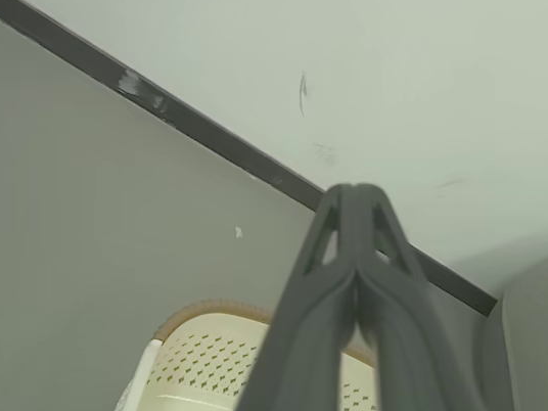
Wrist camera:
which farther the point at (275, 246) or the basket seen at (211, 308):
the point at (275, 246)
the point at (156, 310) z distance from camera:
57.1cm
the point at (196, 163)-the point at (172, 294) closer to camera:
the point at (172, 294)
